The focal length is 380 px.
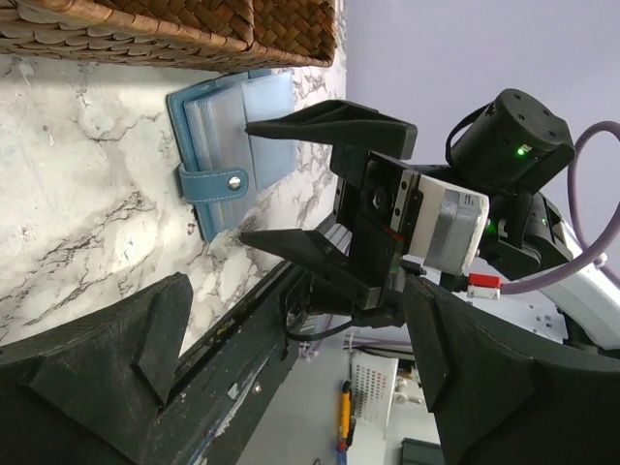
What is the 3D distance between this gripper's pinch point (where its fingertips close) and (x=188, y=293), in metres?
0.043

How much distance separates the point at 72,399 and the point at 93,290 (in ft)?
0.402

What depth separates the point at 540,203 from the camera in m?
0.350

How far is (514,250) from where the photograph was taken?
1.034 feet

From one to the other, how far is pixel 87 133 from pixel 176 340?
0.361 ft

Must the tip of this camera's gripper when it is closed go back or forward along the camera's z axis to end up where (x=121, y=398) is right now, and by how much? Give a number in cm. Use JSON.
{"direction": "back", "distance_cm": 5.1}

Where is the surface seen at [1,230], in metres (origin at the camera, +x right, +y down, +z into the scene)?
(-0.119, -0.003, 0.143)

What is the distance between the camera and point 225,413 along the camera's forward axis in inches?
12.88

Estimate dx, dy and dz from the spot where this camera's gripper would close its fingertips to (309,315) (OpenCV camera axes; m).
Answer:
(0.002, 0.089, 0.376)

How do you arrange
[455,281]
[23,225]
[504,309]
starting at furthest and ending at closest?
[504,309] > [455,281] > [23,225]

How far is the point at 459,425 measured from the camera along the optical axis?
0.322ft

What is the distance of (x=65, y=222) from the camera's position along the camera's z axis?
0.168 m

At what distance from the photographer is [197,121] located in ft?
0.784

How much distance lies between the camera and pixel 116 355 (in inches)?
3.77

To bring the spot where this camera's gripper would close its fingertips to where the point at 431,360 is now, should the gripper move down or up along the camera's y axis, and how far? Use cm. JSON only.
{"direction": "down", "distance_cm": 2.0}

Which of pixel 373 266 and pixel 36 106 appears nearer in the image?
pixel 36 106

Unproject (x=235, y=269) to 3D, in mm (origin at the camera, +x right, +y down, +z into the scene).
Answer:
(-67, 28, 331)

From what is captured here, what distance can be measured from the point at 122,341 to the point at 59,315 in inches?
3.76

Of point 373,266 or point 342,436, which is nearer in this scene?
point 373,266

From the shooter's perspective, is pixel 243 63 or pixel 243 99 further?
pixel 243 99

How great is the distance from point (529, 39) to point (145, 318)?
2.471ft

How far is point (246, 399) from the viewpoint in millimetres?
364

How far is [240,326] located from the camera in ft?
1.155

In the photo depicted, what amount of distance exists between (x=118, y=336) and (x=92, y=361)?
0.012 m

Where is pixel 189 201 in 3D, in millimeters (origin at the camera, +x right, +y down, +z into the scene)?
(-79, -22, 241)

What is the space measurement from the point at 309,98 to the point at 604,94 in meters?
0.506

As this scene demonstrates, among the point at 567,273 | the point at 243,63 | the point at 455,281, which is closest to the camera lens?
the point at 243,63
